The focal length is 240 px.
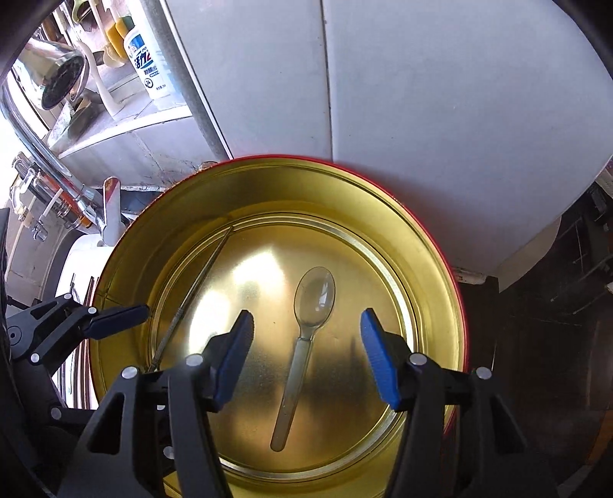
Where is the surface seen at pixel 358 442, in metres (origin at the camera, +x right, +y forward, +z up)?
(0.039, 0.140, -0.151)

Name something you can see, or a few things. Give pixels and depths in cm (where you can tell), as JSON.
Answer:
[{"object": "chrome tap", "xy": [107, 207]}, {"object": "clear plastic spoon", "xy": [303, 337]}, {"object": "metal chopstick", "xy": [195, 284], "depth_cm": 21.7}]

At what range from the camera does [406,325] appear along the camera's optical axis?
0.174m

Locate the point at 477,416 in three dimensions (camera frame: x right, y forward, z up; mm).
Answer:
(51, 44, -49)

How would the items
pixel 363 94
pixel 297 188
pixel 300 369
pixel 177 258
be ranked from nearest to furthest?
pixel 363 94 < pixel 300 369 < pixel 297 188 < pixel 177 258

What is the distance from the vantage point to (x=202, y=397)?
0.060 m

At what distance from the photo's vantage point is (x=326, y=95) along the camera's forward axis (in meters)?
0.109

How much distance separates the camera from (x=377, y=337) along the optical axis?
93 millimetres

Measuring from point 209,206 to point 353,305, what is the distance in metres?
0.162

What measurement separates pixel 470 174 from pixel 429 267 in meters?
0.070

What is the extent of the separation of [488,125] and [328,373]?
0.666ft

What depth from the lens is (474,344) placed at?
0.708 feet

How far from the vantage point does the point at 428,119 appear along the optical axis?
10.1 cm

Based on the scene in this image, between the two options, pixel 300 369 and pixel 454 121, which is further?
pixel 300 369

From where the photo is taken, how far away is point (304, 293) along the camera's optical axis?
0.653 feet

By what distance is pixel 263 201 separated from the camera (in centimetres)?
22.5

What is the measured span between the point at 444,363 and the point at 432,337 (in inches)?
1.37

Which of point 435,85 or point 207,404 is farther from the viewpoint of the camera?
point 435,85
